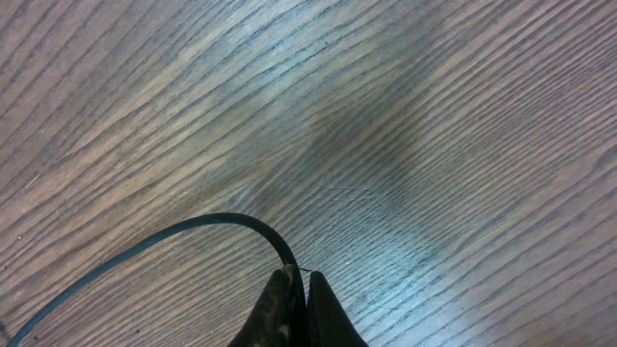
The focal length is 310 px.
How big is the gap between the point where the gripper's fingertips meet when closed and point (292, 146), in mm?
84

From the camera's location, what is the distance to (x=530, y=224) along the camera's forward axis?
0.169 metres

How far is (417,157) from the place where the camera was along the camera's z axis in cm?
16.3

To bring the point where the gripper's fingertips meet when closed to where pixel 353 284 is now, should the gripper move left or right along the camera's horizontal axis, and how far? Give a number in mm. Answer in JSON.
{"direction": "right", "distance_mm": 27}

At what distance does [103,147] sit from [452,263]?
202 millimetres

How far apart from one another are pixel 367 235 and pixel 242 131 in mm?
88

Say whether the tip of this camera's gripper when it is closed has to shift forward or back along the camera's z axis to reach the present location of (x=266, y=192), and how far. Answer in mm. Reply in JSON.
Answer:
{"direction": "forward", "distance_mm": 75}

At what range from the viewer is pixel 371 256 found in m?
0.176

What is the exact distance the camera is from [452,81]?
0.503 feet

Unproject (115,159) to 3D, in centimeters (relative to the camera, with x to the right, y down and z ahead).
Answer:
(-10.4, -0.7, 16.9)

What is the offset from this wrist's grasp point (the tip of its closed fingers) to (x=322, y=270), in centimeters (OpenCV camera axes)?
(1.0, 2.2, 8.5)

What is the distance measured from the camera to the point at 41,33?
0.155 meters

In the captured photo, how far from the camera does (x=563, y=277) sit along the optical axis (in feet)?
0.574

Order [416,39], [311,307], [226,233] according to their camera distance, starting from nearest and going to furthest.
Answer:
1. [311,307]
2. [416,39]
3. [226,233]

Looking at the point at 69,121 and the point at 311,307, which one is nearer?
the point at 311,307

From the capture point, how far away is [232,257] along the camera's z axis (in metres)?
0.180

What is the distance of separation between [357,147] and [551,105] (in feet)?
0.323

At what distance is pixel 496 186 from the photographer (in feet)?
0.540

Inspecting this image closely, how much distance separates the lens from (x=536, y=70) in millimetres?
151

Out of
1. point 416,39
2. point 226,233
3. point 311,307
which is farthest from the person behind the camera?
point 226,233

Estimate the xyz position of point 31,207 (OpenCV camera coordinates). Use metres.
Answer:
(-0.157, 0.020, 0.177)

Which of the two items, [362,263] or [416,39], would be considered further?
[362,263]

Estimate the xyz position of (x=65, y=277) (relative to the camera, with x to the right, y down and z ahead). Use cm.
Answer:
(-14.5, 6.3, 18.7)

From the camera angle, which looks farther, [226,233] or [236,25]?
[226,233]

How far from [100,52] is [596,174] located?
26.2 cm

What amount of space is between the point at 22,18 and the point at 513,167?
0.849 ft

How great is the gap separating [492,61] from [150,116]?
0.173 meters
